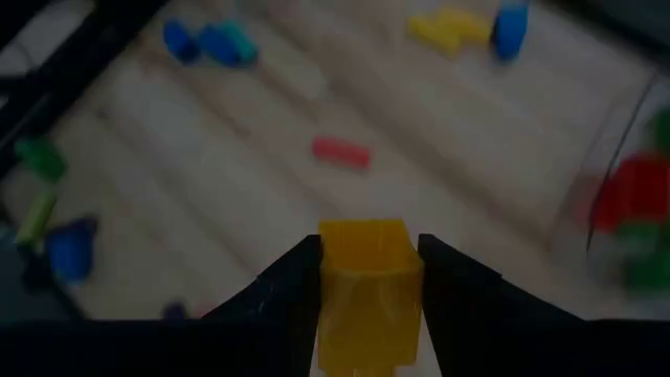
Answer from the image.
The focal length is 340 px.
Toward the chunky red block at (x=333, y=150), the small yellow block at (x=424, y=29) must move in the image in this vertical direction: down.
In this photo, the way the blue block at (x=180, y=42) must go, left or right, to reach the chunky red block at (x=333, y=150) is right.
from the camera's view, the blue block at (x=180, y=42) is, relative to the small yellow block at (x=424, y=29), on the left.
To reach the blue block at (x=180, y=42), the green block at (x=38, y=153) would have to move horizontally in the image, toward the right.
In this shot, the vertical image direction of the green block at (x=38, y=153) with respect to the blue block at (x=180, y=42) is down.
